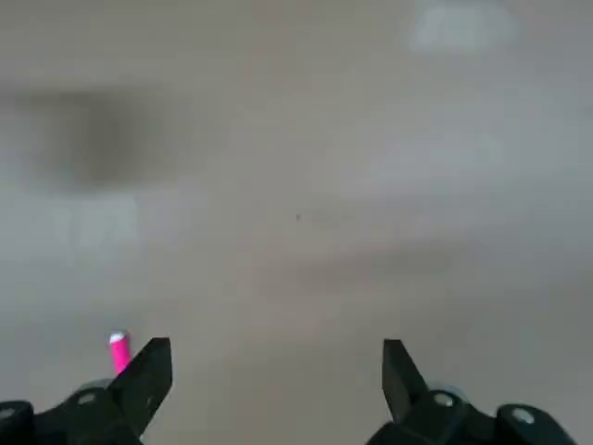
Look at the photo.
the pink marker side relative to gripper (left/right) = left
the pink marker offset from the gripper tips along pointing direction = 24 centimetres
